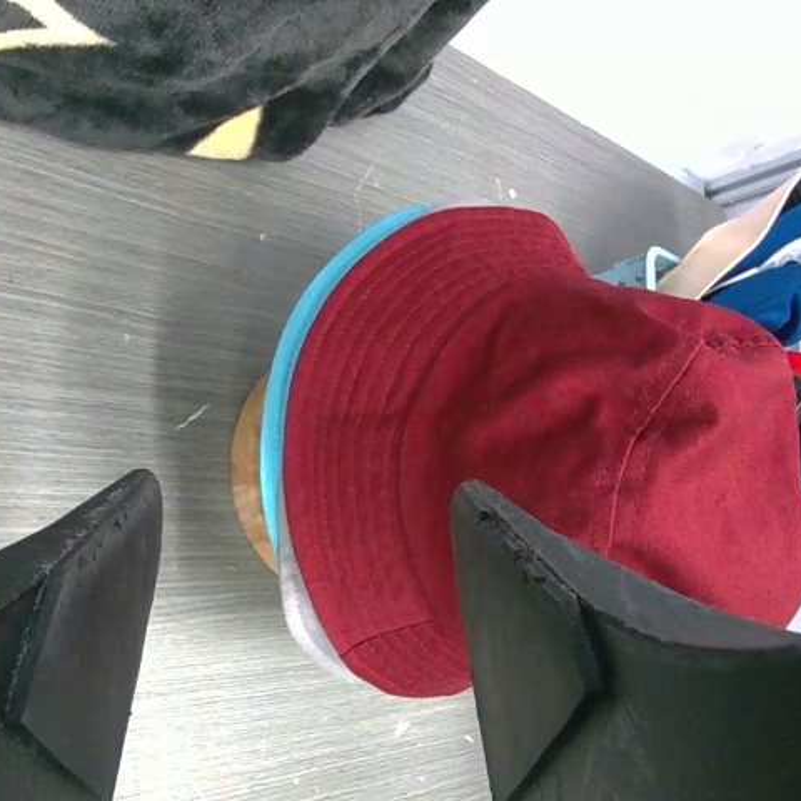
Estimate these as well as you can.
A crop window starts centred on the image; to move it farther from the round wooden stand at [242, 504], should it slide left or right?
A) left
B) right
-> B)
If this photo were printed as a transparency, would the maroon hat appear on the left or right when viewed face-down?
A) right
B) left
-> B)
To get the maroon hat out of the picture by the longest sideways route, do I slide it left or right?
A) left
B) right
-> A)
